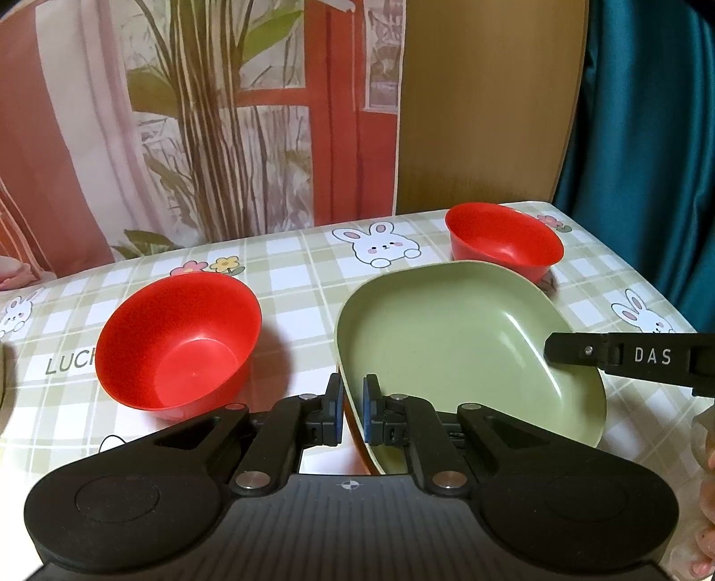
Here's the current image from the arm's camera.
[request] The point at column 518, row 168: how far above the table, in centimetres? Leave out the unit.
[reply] 4.6
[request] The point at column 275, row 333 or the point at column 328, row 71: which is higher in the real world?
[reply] point at column 328, row 71
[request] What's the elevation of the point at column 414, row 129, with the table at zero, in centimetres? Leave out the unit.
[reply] 10.1
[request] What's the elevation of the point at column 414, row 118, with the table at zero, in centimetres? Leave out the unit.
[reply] 11.6
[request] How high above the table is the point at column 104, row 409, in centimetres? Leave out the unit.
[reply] 0.0
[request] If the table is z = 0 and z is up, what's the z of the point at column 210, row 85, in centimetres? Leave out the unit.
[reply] 17.9
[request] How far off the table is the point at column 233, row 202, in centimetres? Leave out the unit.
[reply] 2.7
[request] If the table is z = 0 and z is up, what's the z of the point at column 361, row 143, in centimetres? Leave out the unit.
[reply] 8.8
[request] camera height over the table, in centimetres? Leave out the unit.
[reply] 19.2
